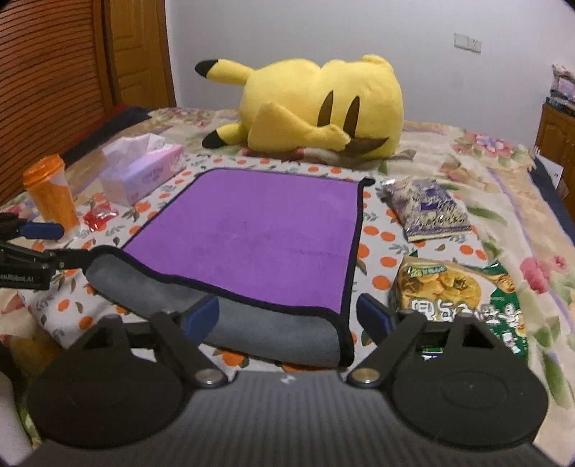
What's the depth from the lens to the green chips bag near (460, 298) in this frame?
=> About 0.200 m.
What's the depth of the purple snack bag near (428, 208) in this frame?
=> About 0.335 m.
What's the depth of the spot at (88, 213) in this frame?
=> About 0.379 m.
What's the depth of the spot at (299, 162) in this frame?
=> About 0.551 m.
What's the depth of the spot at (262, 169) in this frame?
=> About 0.497 m.
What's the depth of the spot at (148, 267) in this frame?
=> About 0.289 m.
